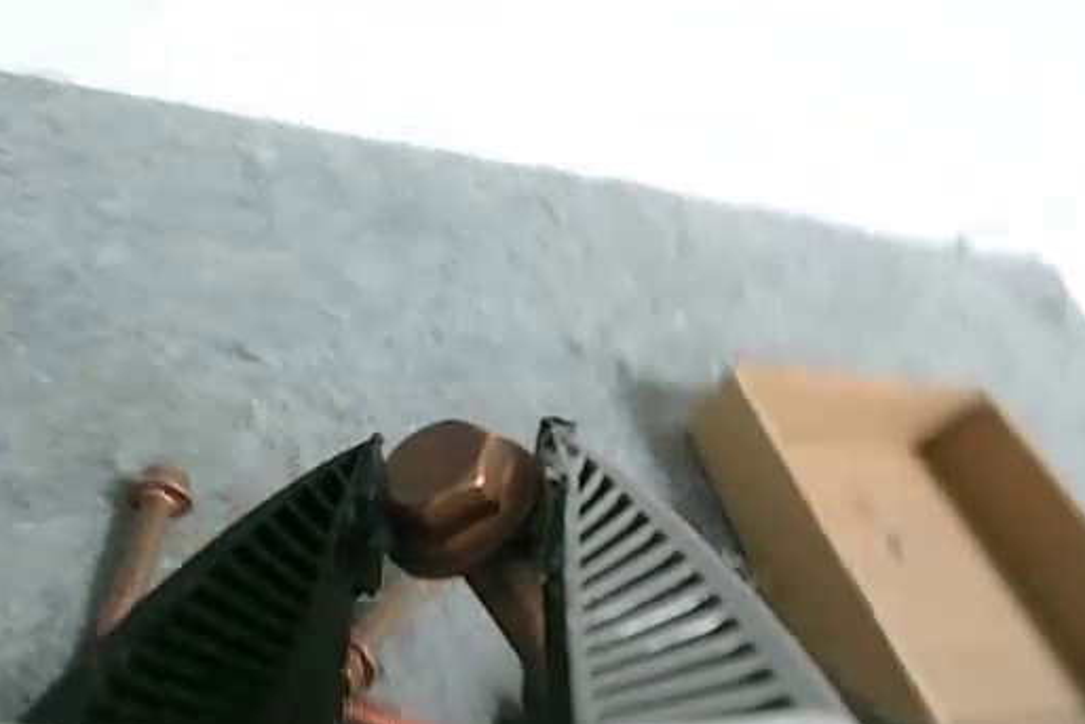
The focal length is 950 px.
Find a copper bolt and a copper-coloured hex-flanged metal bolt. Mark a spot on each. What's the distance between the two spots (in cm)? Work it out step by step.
Copper bolt: at (161, 490), depth ≈ 28.8 cm
Copper-coloured hex-flanged metal bolt: at (465, 488), depth ≈ 11.9 cm
Difference across the image ≈ 9.0 cm
Depth difference = 28.8 - 11.9 = 16.9 cm
Total distance = sqrt(difference across the image^2 + depth difference^2) = sqrt(9.0^2 + 16.9^2) = 19.1 cm
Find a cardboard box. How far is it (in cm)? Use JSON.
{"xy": [915, 543], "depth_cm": 43.4}
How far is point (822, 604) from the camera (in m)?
0.329
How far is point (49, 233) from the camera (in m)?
0.369
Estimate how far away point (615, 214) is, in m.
0.570
